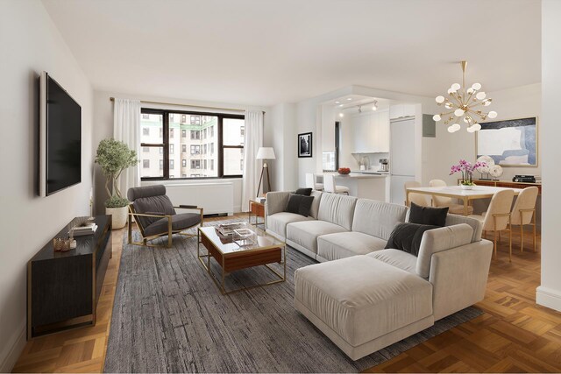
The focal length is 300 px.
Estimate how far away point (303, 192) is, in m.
4.76
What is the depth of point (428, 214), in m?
2.74
